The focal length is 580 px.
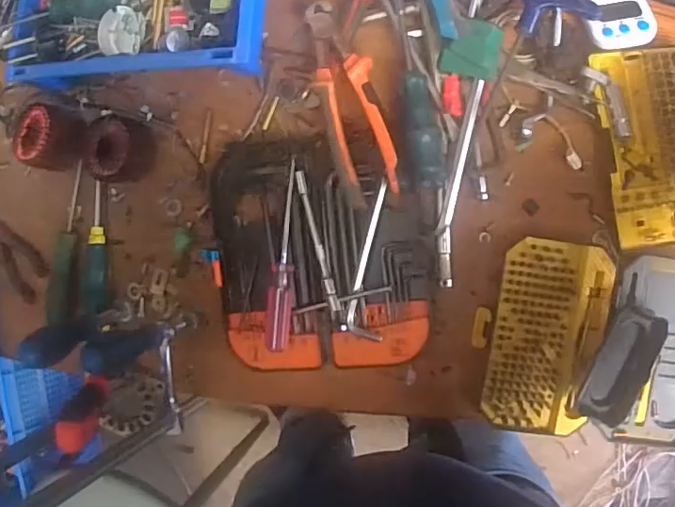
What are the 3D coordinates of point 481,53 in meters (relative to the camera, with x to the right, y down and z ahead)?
(0.117, -0.170, 0.459)

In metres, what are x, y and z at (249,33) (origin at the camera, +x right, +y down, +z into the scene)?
(-0.081, -0.182, 0.463)

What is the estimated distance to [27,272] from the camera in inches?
24.93

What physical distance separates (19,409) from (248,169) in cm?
89.5

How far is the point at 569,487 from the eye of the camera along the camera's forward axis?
3.658 feet

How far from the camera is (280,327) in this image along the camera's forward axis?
20.78 inches

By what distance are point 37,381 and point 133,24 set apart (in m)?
0.927

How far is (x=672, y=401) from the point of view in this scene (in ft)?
1.553

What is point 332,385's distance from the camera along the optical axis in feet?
1.799

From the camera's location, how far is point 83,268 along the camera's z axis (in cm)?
59.9

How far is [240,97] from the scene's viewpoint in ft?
1.843

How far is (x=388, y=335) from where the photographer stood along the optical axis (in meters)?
0.520

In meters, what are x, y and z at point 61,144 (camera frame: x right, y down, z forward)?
(-0.288, -0.103, 0.538)

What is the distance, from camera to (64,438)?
1.302 feet
